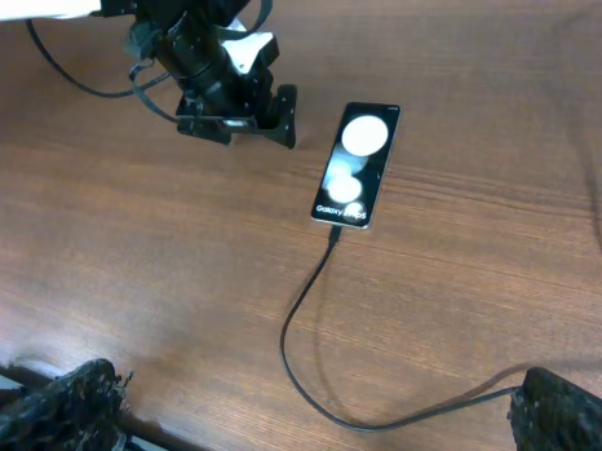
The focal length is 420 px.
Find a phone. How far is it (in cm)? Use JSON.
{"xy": [364, 141], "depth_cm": 50.6}
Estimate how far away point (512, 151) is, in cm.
45.8
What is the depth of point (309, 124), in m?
0.549
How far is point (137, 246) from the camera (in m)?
0.548
